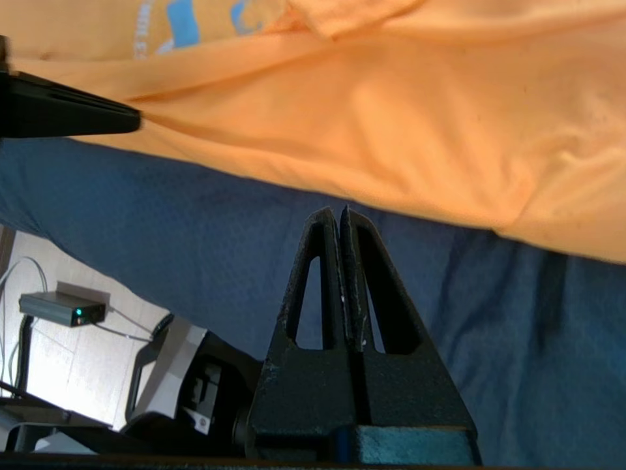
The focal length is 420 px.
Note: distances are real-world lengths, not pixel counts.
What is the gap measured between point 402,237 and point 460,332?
5.9 cm

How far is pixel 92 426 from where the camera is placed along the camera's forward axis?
0.429m

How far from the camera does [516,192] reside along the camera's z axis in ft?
0.658

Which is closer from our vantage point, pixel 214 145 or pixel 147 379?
pixel 214 145

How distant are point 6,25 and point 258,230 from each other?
33.4 centimetres

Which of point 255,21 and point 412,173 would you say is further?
point 255,21

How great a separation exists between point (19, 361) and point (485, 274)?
147.7 centimetres

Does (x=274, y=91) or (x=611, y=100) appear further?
(x=274, y=91)

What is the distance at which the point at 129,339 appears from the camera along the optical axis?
1.075 m

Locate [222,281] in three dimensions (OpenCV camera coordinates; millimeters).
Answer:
(-68, 34, 307)

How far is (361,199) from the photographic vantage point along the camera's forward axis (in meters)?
0.234

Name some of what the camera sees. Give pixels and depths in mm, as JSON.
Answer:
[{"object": "small grey box", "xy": [63, 308], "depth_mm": 1058}]

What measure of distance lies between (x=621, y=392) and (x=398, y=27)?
209mm

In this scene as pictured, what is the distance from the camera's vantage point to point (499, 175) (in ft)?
0.677

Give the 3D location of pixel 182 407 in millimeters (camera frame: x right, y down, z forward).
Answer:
(-228, 298, 714)

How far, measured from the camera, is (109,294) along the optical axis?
1112 millimetres

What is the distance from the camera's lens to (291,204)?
10.65 inches

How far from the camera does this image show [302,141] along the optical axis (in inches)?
10.16
